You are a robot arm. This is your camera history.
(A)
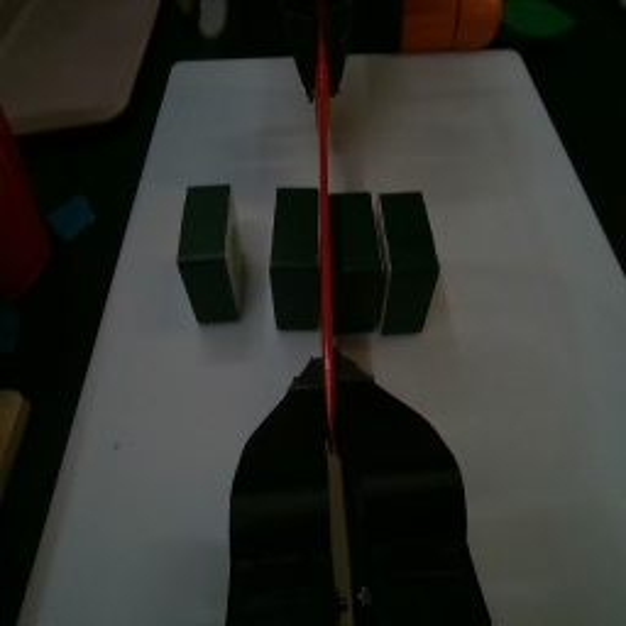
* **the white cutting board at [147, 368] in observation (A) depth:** 168 mm.
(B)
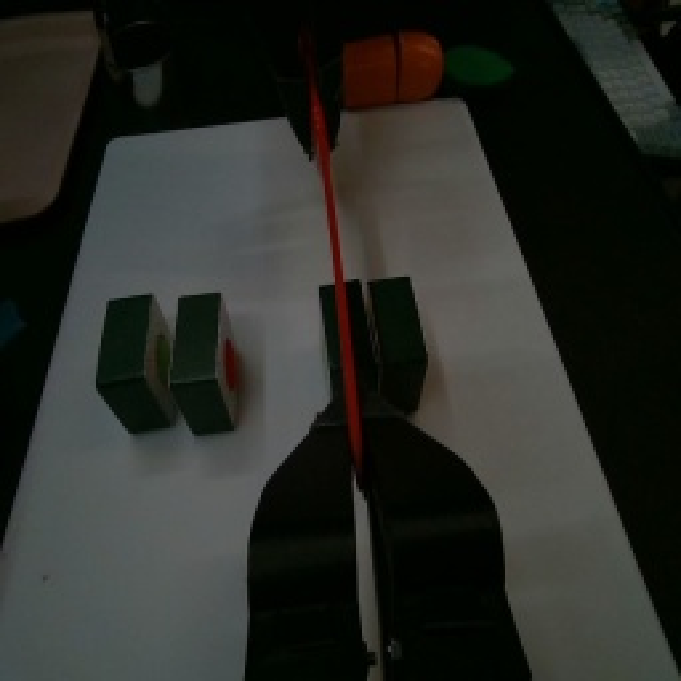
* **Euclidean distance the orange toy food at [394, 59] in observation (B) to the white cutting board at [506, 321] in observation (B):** 156 mm.
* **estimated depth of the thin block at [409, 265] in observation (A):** 144 mm.
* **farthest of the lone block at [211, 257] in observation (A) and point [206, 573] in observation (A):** The lone block at [211, 257] in observation (A).
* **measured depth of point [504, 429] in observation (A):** 149 mm.
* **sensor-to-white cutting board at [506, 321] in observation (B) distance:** 210 mm.
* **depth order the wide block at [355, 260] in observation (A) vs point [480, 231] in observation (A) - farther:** Point [480, 231] in observation (A).
